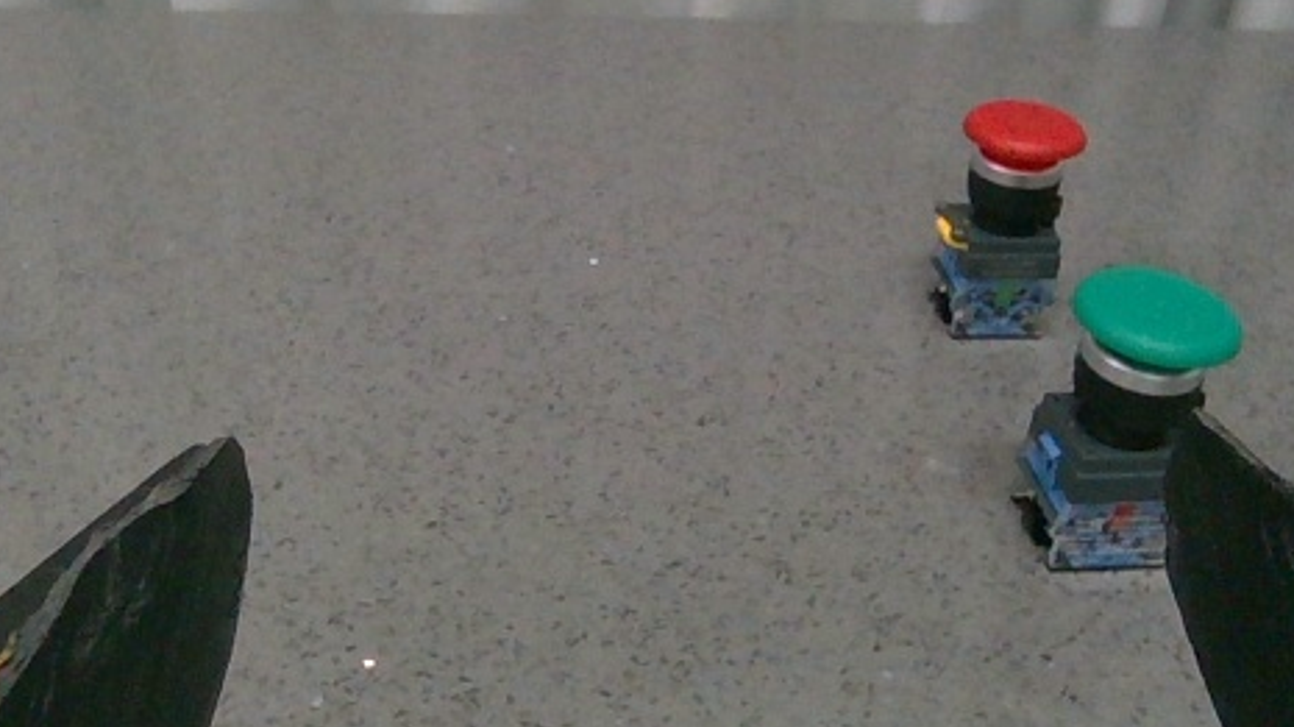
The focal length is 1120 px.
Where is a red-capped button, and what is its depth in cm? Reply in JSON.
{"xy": [1022, 132], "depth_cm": 35.7}
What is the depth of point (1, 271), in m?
0.421
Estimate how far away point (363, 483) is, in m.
0.320
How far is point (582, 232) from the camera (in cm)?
44.9
